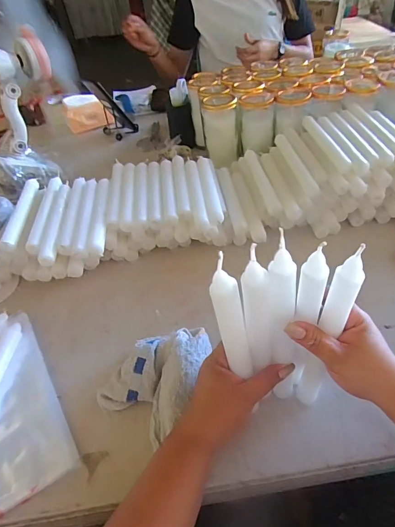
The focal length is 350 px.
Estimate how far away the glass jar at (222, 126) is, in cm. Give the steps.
Edge pixels: (218, 94), (221, 167)
Actual span ~ 15.3 cm
Span in the image = sqrt((221 - 218)**2 + (167 - 94)**2) = 73 px
Depth = focal length * actual span / span in the image = 350 * 15.3 / 73 = 73.4 cm
